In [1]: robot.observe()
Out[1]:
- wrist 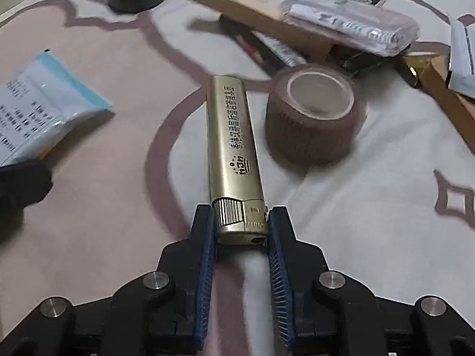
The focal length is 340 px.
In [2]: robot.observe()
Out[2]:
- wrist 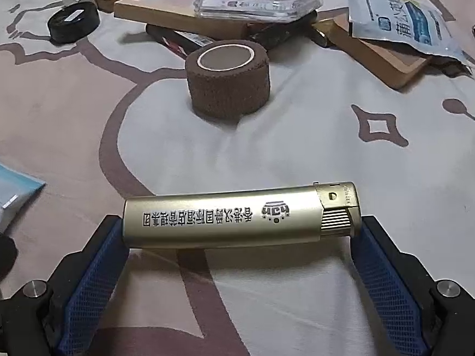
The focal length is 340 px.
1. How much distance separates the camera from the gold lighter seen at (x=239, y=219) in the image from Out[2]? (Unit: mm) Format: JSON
{"result_mm": 105}
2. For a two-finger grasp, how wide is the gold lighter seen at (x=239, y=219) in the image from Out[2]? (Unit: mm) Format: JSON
{"result_mm": 18}
